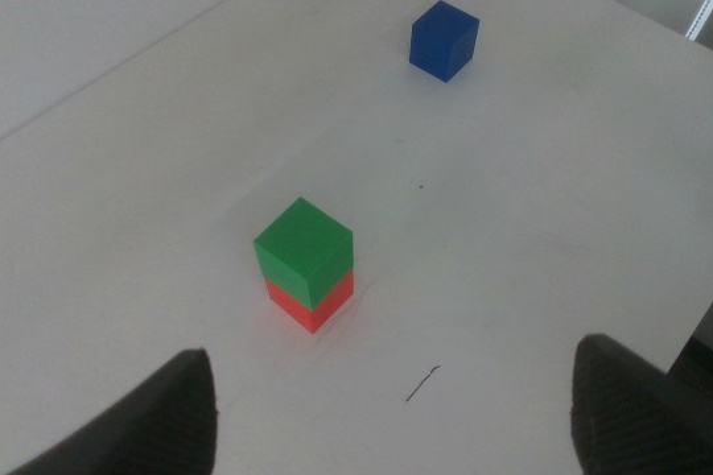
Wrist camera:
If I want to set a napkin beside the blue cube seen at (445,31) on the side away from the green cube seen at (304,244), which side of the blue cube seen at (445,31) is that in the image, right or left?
Right

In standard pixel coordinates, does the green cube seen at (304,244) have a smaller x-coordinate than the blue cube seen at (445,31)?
Yes

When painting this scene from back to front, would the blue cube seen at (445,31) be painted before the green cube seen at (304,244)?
Yes

